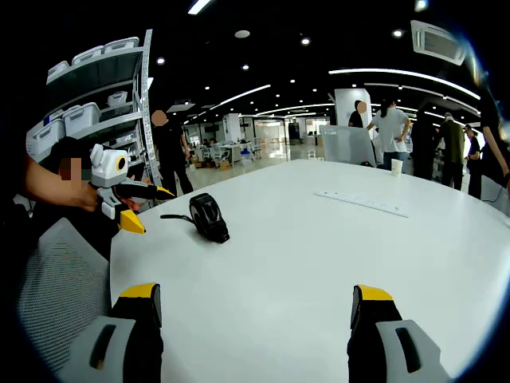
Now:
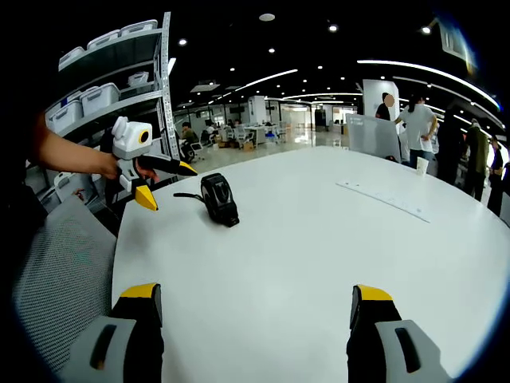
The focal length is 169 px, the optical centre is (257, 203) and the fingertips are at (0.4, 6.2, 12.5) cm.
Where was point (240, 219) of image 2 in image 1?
[230, 235]
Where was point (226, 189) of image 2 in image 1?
[215, 208]
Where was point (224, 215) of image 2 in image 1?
[215, 232]
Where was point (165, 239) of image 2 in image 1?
[158, 259]
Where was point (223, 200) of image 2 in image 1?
[213, 218]
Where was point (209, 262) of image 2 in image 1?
[205, 277]
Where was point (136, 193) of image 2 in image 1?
[121, 218]
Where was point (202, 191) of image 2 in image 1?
[191, 211]
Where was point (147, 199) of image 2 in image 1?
[133, 223]
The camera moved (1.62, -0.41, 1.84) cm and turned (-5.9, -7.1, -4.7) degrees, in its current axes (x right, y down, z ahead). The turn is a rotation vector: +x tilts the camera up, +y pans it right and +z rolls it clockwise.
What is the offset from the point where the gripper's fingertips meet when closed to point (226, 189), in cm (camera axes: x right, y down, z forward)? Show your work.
Same point in image 1: (215, 208)
Lens distortion: too large to triangulate
Estimated depth: about 31.1 cm
Right of the camera = (x - centre x) * depth / focal length = (226 - 257) * 31.1 / 169 = -5.7 cm
Down from the camera = (y - centre y) * depth / focal length = (189 - 203) * 31.1 / 169 = -2.6 cm
From the fingertips = (right, down, depth) - fingertips = (-5.7, -2.6, 31.1) - (0.4, 6.2, 12.5) = (-6.1, -8.8, 18.6) cm
Would the fingertips close on that exact spot? no
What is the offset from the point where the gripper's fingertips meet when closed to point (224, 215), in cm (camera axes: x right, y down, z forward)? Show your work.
Same point in image 1: (215, 232)
Lens distortion: too large to triangulate
Estimated depth: about 31.0 cm
Right of the camera = (x - centre x) * depth / focal length = (224 - 257) * 31.0 / 169 = -6.1 cm
Down from the camera = (y - centre y) * depth / focal length = (215 - 203) * 31.0 / 169 = 2.2 cm
From the fingertips = (right, down, depth) - fingertips = (-6.1, 2.2, 31.0) - (0.4, 6.2, 12.5) = (-6.5, -4.0, 18.5) cm
Would the fingertips close on that exact spot? no
